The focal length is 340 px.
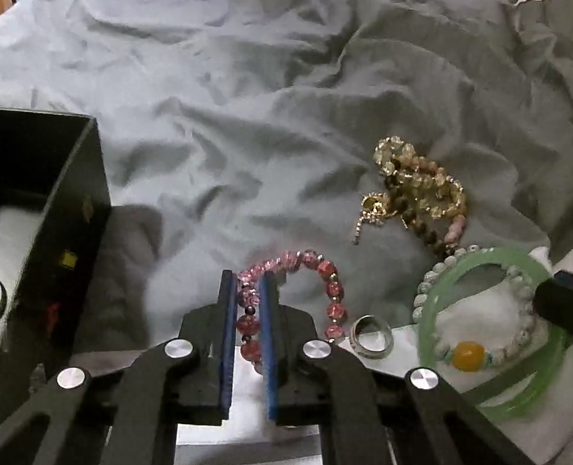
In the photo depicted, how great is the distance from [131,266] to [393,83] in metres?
0.229

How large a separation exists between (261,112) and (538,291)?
17.8cm

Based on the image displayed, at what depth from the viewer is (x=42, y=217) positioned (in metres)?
0.095

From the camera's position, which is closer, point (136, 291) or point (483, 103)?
point (136, 291)

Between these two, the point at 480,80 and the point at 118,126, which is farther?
the point at 480,80

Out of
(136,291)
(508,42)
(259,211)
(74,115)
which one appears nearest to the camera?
(74,115)

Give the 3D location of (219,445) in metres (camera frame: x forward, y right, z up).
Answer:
(0.114, -0.024, -0.084)

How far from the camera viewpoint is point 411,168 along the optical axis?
0.668ft

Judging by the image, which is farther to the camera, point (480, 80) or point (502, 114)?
point (480, 80)

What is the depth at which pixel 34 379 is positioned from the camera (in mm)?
87

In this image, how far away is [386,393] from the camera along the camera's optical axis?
74mm

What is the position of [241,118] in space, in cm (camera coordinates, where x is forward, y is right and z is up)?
(19.1, -2.6, 6.6)

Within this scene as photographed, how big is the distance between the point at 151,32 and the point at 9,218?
0.208 meters

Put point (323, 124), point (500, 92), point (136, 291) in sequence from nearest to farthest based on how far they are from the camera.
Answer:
point (136, 291), point (323, 124), point (500, 92)

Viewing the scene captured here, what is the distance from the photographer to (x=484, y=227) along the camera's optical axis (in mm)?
183

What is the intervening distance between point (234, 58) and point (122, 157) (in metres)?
0.136

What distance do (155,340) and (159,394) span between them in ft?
0.271

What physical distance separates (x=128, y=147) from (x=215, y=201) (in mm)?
64

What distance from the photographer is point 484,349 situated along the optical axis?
0.130 metres

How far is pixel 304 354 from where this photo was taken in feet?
0.262

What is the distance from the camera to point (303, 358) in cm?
7.8

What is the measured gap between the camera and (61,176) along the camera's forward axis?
0.105m

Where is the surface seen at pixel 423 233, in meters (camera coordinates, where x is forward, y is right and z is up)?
(0.181, 0.076, -0.002)
